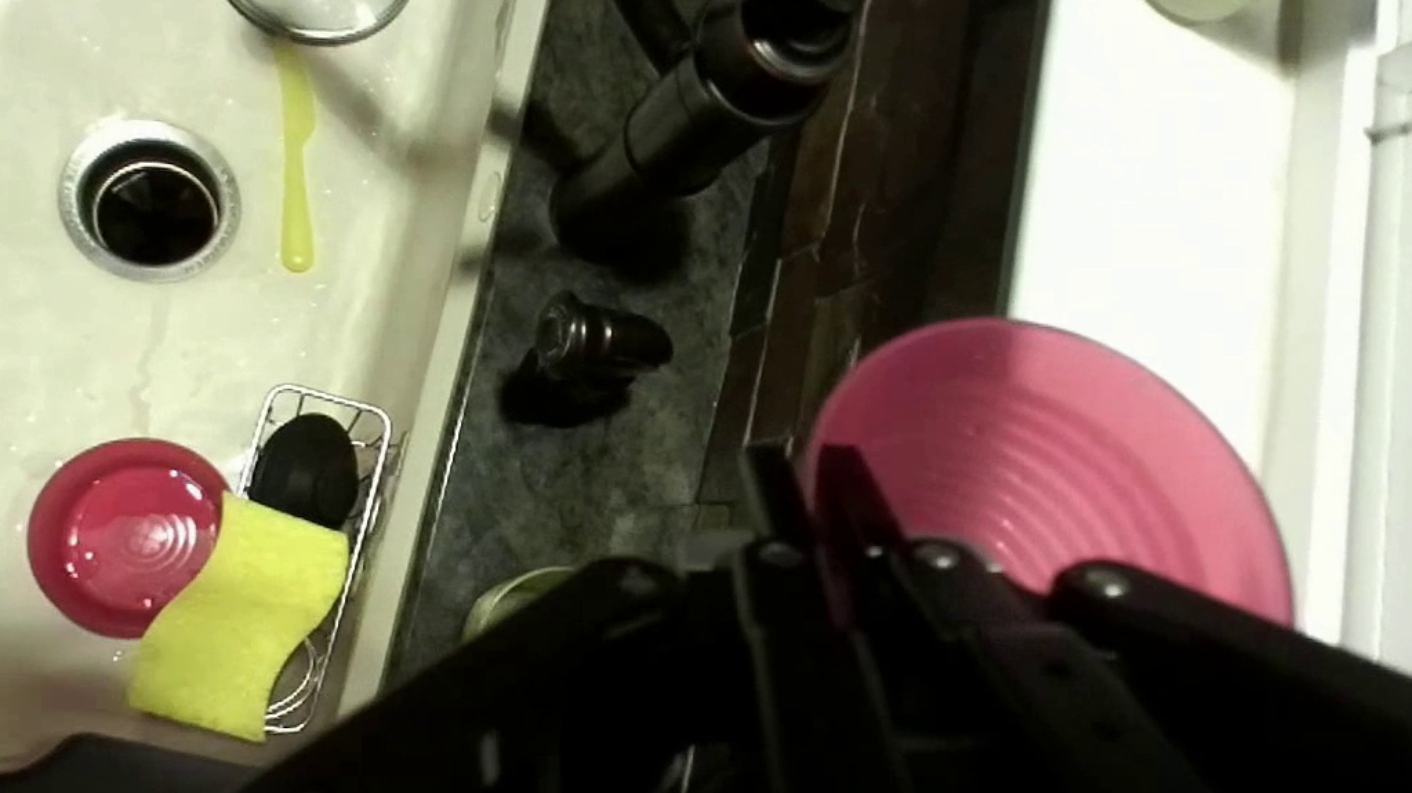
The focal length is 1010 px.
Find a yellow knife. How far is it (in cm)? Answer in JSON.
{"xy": [297, 177], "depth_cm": 72.7}
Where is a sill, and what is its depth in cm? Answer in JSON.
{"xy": [1157, 192], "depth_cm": 32.9}
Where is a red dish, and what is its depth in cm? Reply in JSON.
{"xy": [127, 535], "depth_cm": 64.6}
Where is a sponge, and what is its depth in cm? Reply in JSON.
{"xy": [240, 618], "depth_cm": 52.5}
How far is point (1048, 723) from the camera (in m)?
0.090
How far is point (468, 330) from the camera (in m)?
0.549
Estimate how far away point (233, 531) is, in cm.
52.9
